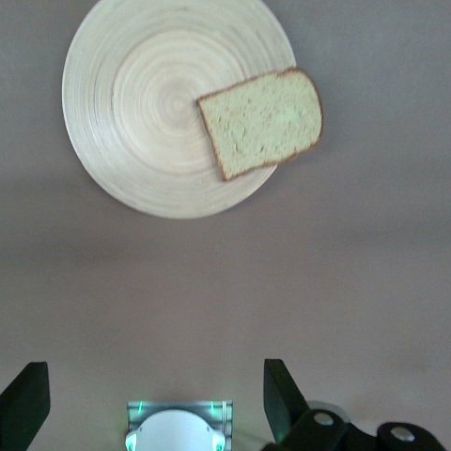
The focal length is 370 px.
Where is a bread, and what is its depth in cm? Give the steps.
Pixel: (263, 122)
Endpoints: (210, 140), (319, 102)
Span in pixels = √((319 - 210)² + (140 - 102)²) = 115 px
True span ≈ 14.0 cm
Depth = focal length × true span / span in pixels = 370 × 14.0 / 115 = 45.0 cm
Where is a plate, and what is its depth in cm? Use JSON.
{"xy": [141, 113], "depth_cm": 49.7}
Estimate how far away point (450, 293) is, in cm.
58.0
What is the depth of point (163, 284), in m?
0.586
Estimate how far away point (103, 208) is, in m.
0.550
